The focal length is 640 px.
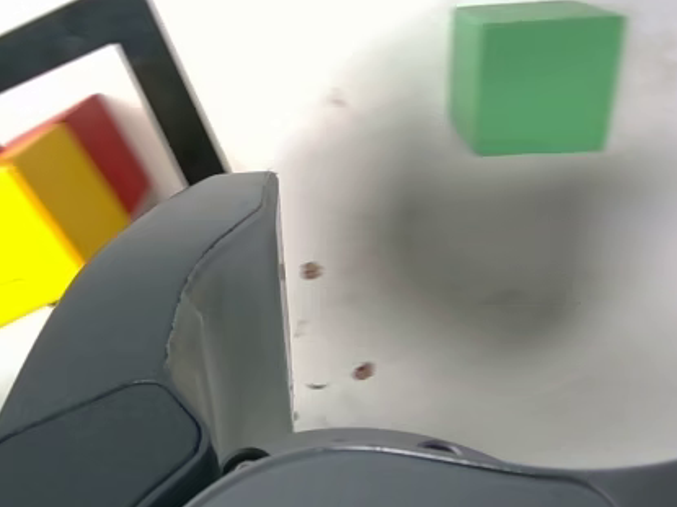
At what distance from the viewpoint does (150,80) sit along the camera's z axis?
0.223 meters

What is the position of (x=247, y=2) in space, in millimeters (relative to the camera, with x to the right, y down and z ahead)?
(-31, -86, 213)

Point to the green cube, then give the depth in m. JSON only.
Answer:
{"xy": [535, 77], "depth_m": 0.187}

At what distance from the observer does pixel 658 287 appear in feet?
0.890

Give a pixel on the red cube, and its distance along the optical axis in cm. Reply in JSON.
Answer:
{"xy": [113, 147], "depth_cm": 21.7}

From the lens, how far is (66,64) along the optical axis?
21.8 cm

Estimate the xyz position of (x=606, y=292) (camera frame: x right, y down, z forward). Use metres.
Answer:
(0.108, 0.016, 0.271)

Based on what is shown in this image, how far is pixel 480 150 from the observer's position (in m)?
0.197

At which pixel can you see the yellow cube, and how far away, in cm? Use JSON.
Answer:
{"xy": [13, 230], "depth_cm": 16.0}

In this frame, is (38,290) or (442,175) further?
(442,175)

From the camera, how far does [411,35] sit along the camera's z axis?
22.1cm

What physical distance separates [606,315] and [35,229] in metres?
0.225

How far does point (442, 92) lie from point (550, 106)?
0.048m

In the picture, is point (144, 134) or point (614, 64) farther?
point (144, 134)

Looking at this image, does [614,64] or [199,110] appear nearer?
[614,64]

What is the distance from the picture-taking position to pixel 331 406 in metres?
0.294

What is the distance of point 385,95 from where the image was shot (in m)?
0.230

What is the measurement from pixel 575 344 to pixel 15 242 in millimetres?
226

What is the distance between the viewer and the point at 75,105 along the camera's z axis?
0.723ft

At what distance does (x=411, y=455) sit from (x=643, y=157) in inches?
8.58
